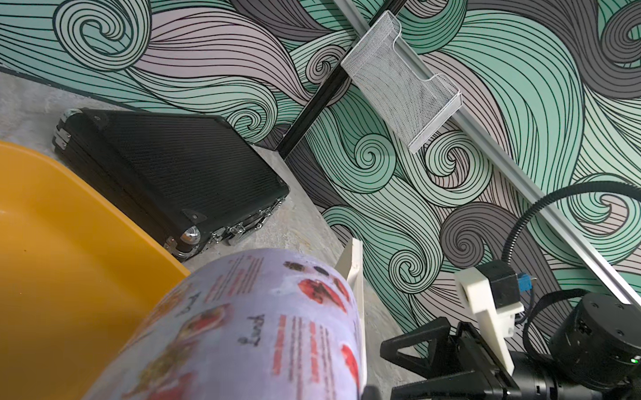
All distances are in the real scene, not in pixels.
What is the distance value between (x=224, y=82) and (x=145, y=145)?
317 mm

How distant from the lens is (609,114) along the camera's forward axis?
0.530m

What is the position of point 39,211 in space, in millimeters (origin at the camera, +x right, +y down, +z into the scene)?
(-273, 12, 327)

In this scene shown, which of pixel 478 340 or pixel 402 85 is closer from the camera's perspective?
pixel 478 340

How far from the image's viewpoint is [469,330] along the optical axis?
0.971 ft

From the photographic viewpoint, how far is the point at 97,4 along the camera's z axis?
501mm

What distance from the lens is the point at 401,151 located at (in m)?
0.751

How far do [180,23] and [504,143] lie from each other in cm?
67.0

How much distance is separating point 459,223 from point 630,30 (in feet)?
1.500

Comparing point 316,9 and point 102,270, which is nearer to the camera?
point 102,270

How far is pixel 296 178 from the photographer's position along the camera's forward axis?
3.004 ft

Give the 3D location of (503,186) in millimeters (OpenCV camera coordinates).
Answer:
(409, -28, 625)

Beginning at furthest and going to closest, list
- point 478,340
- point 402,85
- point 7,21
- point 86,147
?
point 402,85 > point 7,21 > point 86,147 > point 478,340

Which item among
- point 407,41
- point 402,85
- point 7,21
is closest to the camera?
point 7,21

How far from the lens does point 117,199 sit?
15.60 inches

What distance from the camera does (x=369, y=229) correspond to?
78.8 cm

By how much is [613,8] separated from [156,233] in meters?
0.861

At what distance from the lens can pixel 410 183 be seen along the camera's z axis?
0.734 meters

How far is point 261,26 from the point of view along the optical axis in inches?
25.69

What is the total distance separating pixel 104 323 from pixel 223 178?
24.4 cm

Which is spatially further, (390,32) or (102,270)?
(390,32)

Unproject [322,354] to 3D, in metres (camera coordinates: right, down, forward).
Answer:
(0.001, 0.041, 0.080)

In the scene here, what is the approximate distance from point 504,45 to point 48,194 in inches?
31.58
